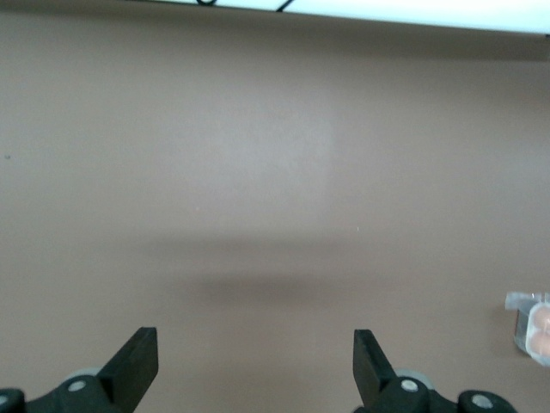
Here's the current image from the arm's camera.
What distance separates point x=10, y=213 from the camera in mm?
542 millimetres
What distance separates point x=313, y=158 from the camera in mm?
566 millimetres
What distance separates point x=93, y=245 from the camera in mm?
555 millimetres
What distance separates point x=236, y=388 from the camera in mm?
588 millimetres
What distance separates point x=356, y=257 from the camera in mm?
584 millimetres
What distance separates point x=241, y=264 from the camera in mm?
572 millimetres
If I'm looking through this camera, how far away is point x=83, y=134 in mm?
540 millimetres
